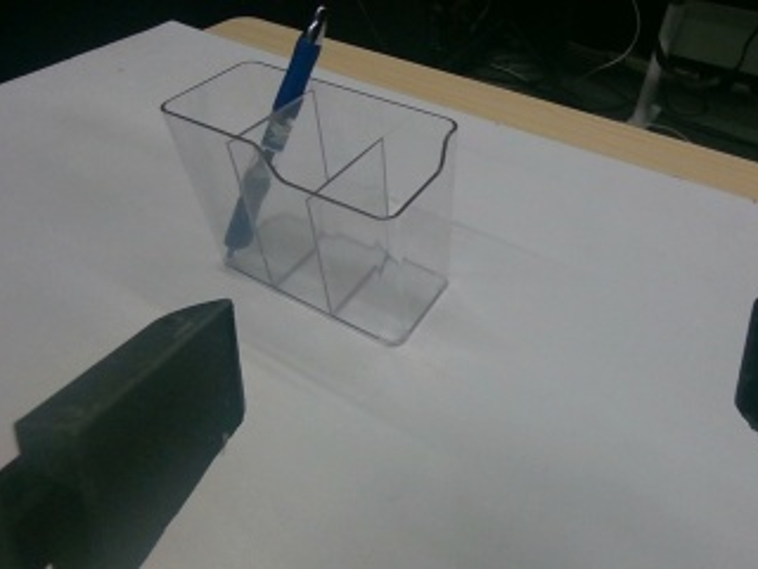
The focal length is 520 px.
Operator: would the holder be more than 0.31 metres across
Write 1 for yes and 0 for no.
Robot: 0
